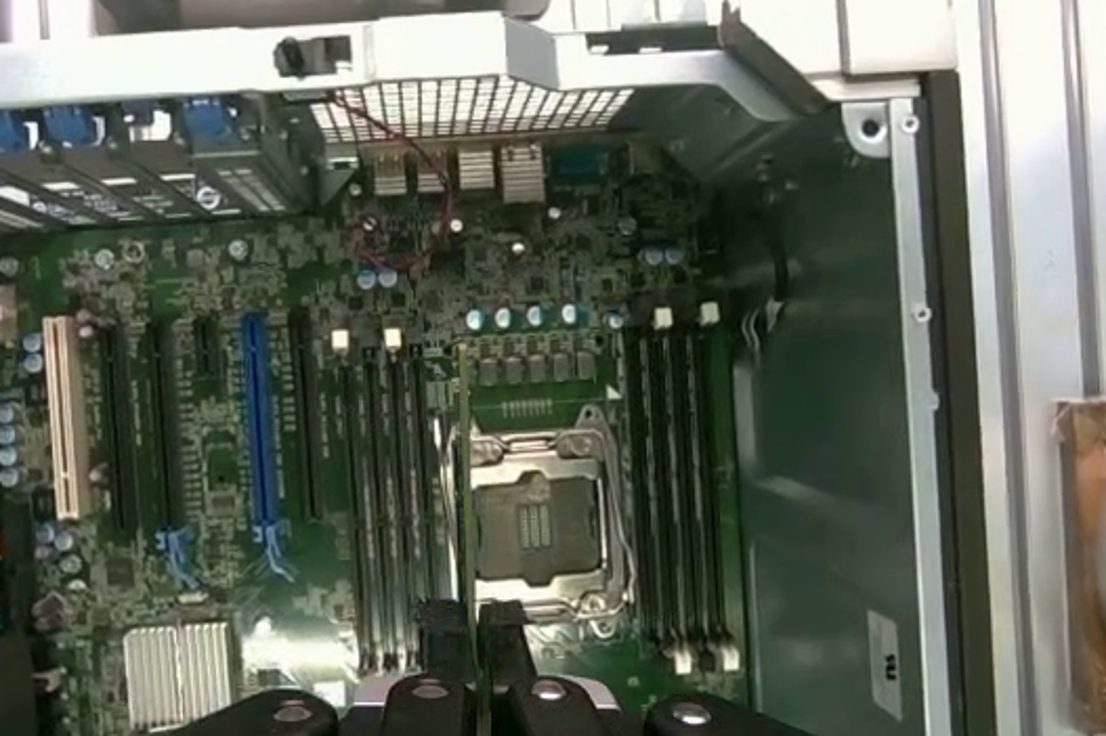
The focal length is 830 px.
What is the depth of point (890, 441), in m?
0.230
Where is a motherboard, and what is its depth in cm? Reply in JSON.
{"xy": [292, 430], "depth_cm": 36.2}
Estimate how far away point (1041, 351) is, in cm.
39.4
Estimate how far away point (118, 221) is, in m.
0.350
